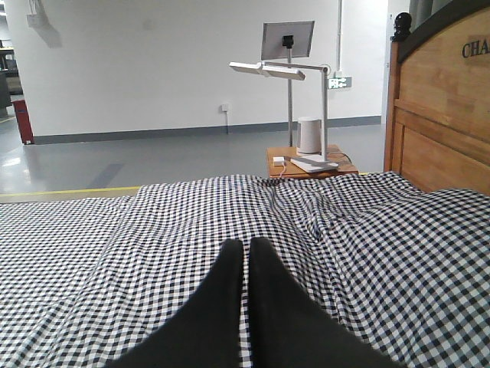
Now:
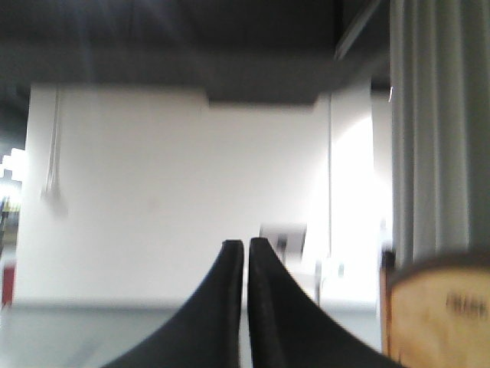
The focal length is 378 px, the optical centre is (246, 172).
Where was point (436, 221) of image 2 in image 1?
out of view
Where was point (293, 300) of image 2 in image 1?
on the gripper
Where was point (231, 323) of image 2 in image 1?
on the gripper
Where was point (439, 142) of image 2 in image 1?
out of view
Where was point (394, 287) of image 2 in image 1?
[406, 56]
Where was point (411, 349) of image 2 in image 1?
[417, 113]
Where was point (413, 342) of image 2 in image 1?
[419, 105]
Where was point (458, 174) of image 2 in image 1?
out of view
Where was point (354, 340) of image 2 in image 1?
on the gripper
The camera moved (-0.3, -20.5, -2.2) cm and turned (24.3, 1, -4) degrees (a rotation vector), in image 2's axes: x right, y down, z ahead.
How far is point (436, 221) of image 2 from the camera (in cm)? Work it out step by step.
In image 1: out of view, so can't triangulate
Depth by eye ≈ 155.7 cm
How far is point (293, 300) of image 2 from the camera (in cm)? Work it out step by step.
In image 1: it moves with the camera, so can't triangulate
Depth by eye ≈ 8.2 cm
